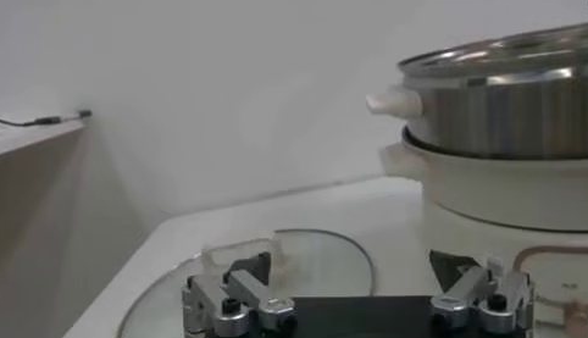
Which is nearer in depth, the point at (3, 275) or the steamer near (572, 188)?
the steamer near (572, 188)
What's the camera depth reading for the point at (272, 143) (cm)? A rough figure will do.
74 cm
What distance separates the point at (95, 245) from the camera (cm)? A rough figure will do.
82 cm
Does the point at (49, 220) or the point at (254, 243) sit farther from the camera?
the point at (49, 220)
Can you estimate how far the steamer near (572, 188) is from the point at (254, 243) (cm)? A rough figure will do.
32 cm
